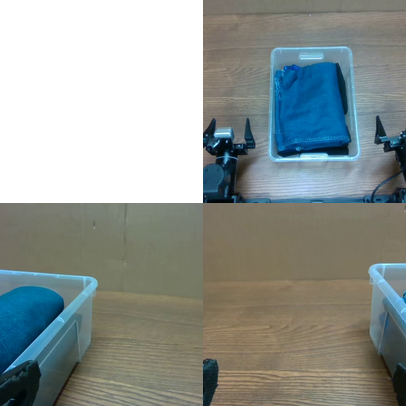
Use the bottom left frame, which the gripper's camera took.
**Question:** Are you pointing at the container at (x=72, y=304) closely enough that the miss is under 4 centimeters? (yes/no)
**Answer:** no

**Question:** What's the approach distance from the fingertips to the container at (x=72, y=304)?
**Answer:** ~16.3 centimeters

